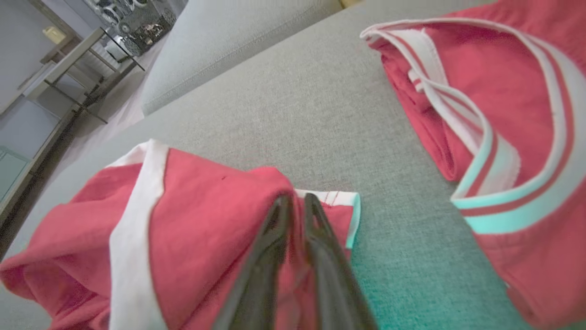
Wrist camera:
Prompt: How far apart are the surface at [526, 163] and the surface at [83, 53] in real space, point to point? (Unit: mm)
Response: about 2550 millimeters

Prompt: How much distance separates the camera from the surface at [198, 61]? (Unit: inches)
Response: about 20.3 inches

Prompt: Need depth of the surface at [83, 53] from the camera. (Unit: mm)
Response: about 1669 millimeters

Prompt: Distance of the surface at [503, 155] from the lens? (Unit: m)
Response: about 0.090 meters

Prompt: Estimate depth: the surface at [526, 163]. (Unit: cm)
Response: about 9.0 centimeters

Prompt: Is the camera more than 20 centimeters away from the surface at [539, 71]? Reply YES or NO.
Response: NO

